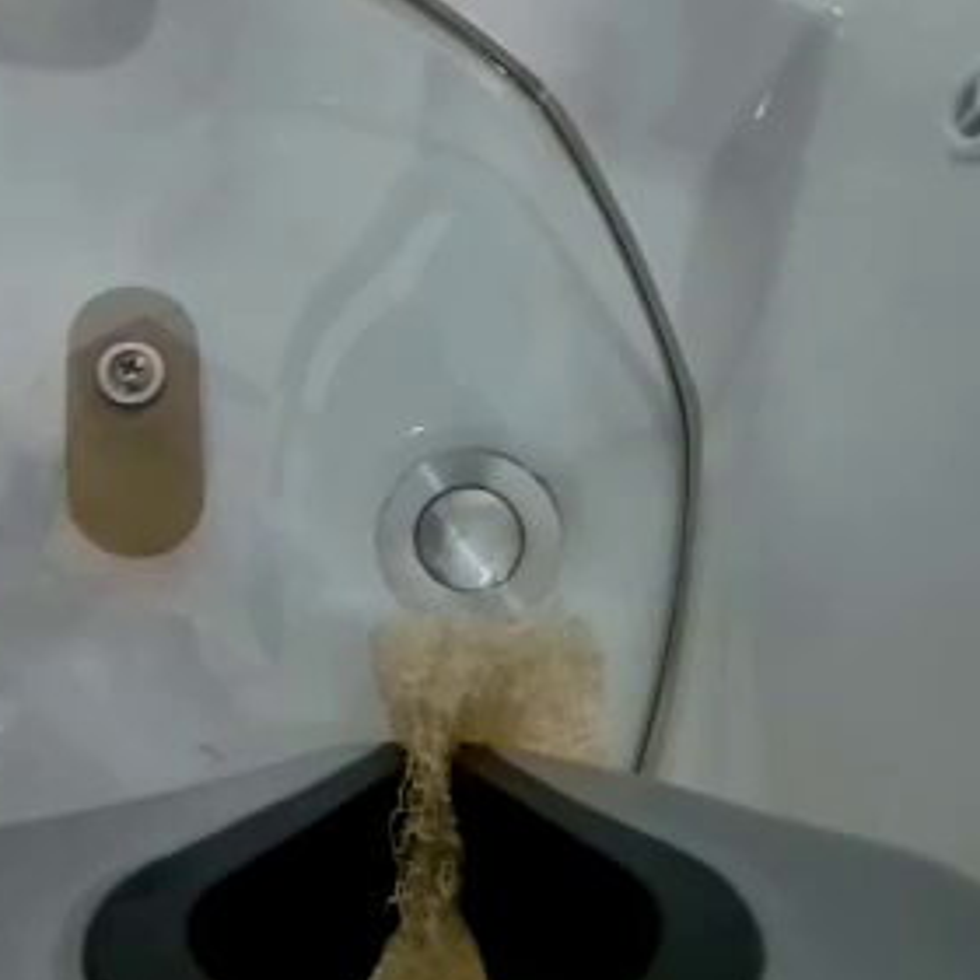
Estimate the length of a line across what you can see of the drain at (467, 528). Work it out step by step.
Actual size ≈ 5.7 cm
Edges: (379, 528), (558, 528)
Apparent size = 558 − 379 = 179 px
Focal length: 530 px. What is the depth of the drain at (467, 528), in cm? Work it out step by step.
Depth = focal length × actual size ÷ apparent size = 530 × 5.7 ÷ 179 = 16.9 cm
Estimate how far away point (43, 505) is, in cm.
15.4
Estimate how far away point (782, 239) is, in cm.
14.9
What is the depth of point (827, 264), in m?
0.126
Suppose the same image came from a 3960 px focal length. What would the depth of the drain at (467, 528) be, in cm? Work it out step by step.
Depth = focal length × actual size ÷ apparent size = 3960 × 5.7 ÷ 179 = 126.1 cm
